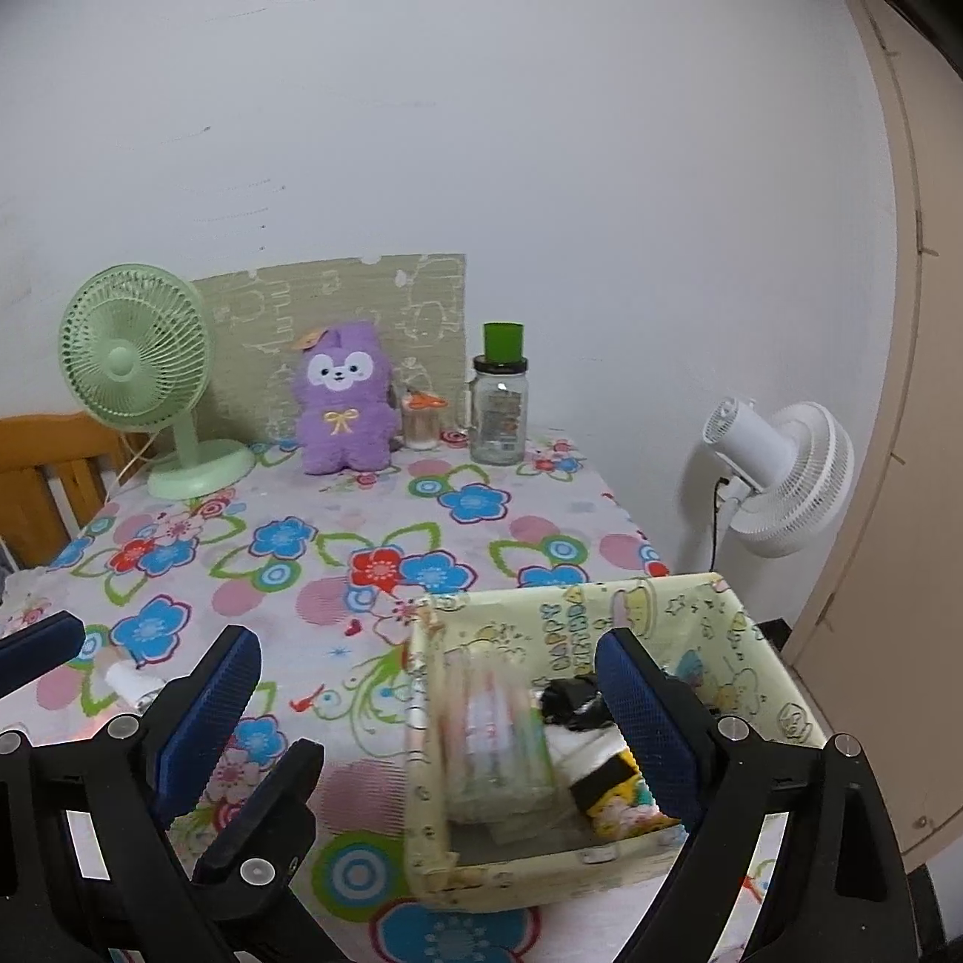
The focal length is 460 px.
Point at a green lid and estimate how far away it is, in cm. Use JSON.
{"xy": [502, 335], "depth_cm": 53.9}
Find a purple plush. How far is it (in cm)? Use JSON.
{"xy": [346, 426], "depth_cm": 58.6}
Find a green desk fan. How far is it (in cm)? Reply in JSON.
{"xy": [135, 342], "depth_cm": 41.7}
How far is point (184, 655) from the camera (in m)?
0.330
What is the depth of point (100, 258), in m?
0.536
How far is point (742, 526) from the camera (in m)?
0.644
